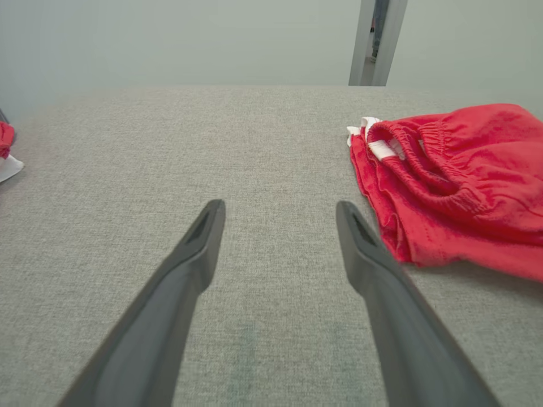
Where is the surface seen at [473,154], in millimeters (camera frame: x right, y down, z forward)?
(147, -36, 196)

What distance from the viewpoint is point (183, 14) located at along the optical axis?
59.6 cm

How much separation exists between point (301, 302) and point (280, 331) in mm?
20

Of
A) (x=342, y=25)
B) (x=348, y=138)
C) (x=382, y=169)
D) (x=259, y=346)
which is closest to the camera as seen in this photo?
(x=259, y=346)

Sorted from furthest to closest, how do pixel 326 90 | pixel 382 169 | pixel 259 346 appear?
pixel 326 90
pixel 382 169
pixel 259 346

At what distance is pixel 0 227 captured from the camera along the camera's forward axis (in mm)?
203

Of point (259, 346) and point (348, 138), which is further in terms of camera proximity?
point (348, 138)

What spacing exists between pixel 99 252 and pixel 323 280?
0.150 metres

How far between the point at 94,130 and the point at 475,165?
36.5 centimetres

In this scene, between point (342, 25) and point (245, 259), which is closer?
point (245, 259)

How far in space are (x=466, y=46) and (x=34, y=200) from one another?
86.9 cm

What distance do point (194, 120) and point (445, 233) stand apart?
26.5 cm

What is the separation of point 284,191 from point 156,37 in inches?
24.49

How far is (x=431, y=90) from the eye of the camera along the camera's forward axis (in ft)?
1.289

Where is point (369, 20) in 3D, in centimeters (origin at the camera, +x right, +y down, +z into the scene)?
(22.3, -41.8, 60.5)

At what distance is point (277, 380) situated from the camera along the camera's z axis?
5.45 inches

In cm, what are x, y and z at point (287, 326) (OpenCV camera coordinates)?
(0.9, 6.8, 15.4)

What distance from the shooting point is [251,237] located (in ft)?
0.627

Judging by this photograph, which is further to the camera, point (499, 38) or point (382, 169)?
point (499, 38)

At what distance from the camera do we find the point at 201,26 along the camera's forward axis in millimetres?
612

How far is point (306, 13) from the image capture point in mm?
596

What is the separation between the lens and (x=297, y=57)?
0.657 m

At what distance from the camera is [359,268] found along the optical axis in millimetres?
85
